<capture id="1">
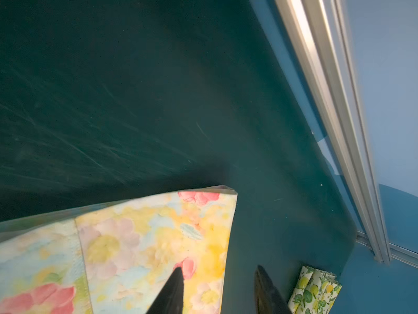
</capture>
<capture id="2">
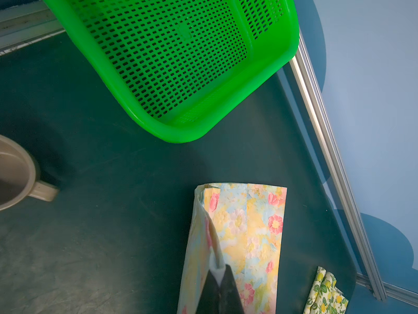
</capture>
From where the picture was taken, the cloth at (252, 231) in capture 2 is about 33.2 cm away.
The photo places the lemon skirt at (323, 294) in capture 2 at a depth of 49.2 cm.
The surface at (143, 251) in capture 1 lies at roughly 14.5 cm from the camera.
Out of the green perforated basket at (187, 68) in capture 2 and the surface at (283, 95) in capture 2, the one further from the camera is the surface at (283, 95) in capture 2.
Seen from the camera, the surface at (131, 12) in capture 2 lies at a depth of 28.1 cm.
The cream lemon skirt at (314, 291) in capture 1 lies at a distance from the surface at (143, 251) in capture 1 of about 40.6 cm.
